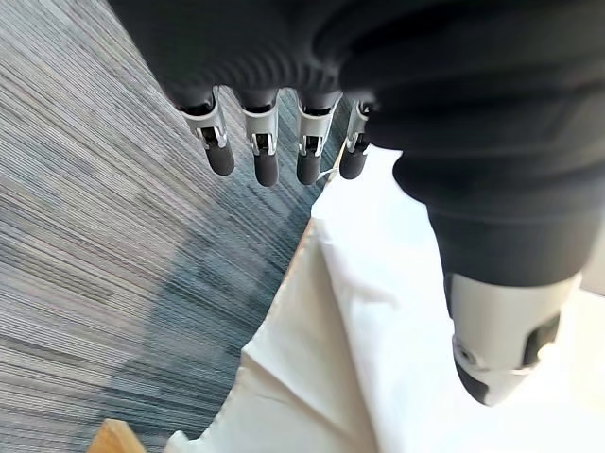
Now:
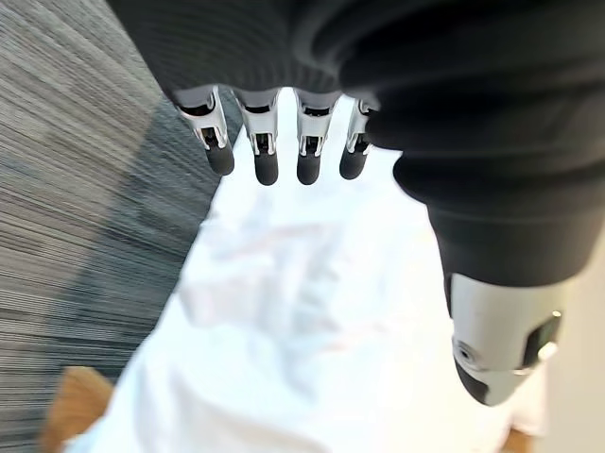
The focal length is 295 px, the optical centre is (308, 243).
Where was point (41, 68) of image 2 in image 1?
[144, 139]
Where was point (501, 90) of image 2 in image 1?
on the gripper
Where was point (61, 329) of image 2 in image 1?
[108, 379]
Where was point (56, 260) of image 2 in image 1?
[119, 309]
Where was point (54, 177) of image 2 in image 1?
[135, 233]
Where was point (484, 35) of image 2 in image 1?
on the gripper
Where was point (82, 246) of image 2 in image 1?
[144, 298]
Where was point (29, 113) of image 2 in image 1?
[127, 177]
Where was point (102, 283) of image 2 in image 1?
[153, 335]
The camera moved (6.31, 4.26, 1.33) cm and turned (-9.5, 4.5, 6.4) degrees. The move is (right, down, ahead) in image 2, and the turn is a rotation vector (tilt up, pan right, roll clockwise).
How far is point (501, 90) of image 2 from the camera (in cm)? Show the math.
Same point in image 1: it moves with the camera, so can't triangulate
Estimated depth ≈ 4.8 cm
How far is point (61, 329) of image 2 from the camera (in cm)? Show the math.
Same point in image 1: (108, 379)
Lens distortion: small
With the camera's turn undone = (108, 379) rotated by (9.5, -4.5, -6.4) degrees = (101, 351)
Parallax in x = 101 - 61 = 40 px
Pixels from centre = 101 - 308 = -207 px
Depth = (focal length · move right - pixels from centre · move ahead) / parallax = (295 · 6.31 - (-207) · 1.33) / 40 = (1861.45 - (-275.31)) / 40 = 2136.76 / 40 = 53.4 cm
